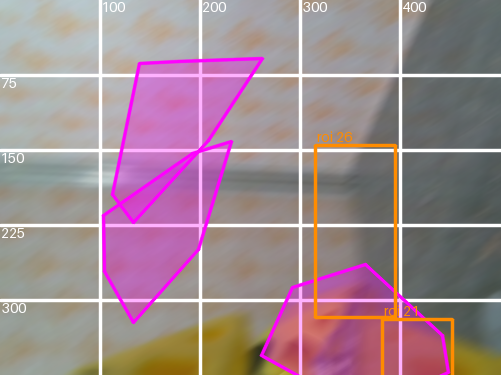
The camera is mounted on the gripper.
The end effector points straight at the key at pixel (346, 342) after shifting 0.5 inches right and 1.1 inches down.
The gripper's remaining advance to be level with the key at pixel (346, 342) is 0.9 inches.
